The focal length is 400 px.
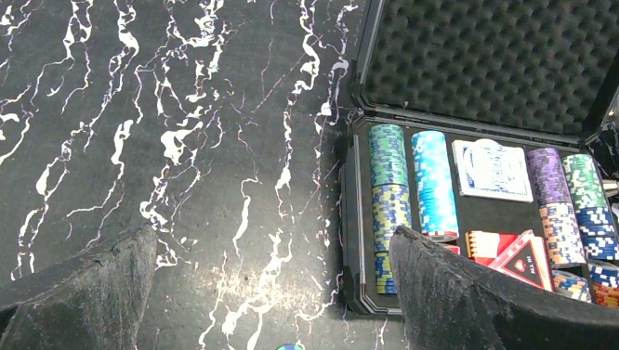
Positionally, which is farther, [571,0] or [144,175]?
[571,0]

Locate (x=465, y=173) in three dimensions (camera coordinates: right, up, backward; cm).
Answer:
(16.9, 0.2, -45.2)

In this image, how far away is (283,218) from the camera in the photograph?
429 mm

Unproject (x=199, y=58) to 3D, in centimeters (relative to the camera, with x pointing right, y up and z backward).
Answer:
(-13.0, 13.8, -46.9)

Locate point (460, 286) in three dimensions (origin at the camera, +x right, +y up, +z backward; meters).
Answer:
(0.035, -0.026, -0.094)

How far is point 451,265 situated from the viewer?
0.103m

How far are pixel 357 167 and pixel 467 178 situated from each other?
4.96 inches

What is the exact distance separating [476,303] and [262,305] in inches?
12.91

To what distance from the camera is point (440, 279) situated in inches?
4.16

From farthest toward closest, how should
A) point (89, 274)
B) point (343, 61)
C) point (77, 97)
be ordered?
1. point (343, 61)
2. point (77, 97)
3. point (89, 274)

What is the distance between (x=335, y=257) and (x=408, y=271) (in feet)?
1.005

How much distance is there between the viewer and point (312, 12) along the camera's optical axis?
0.549m

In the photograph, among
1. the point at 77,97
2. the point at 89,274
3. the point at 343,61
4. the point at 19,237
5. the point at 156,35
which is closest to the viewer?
the point at 89,274

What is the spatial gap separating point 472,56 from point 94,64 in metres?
0.427

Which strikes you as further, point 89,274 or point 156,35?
point 156,35

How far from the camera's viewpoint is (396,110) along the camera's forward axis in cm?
45.9

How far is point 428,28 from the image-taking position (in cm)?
45.7

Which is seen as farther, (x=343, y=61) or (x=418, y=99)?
(x=343, y=61)

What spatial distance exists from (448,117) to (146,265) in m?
0.431

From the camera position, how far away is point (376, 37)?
447 millimetres

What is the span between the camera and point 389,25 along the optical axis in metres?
0.446

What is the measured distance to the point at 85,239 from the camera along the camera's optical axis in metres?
0.359

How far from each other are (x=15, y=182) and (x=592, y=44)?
659mm
